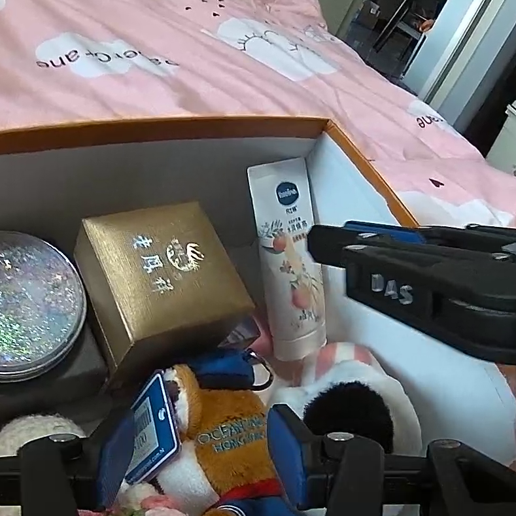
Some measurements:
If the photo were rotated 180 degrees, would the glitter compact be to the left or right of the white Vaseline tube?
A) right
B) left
A) right
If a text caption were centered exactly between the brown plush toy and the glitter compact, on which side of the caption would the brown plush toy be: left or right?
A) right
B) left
A) right
